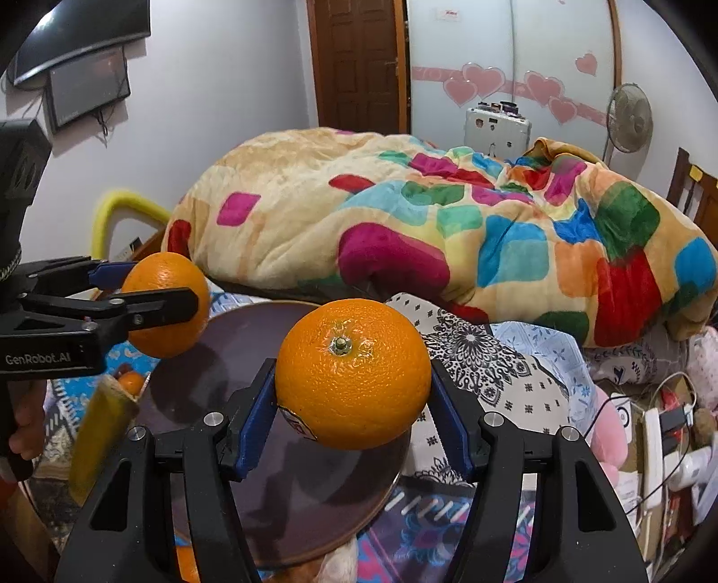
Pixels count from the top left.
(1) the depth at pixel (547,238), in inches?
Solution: From the lens, pixel (547,238) is about 14.2 inches away.
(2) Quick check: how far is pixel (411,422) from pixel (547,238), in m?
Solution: The Euclidean distance from pixel (411,422) to pixel (547,238) measures 0.422 metres.
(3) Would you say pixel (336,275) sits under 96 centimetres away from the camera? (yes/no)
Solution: yes
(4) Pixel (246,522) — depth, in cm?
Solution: The estimated depth of pixel (246,522) from the camera is 10.7 centimetres.
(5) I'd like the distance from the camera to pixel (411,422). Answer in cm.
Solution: Seen from the camera, pixel (411,422) lies at a depth of 9.3 centimetres.
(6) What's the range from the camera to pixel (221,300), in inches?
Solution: The estimated depth of pixel (221,300) from the camera is 10.6 inches.
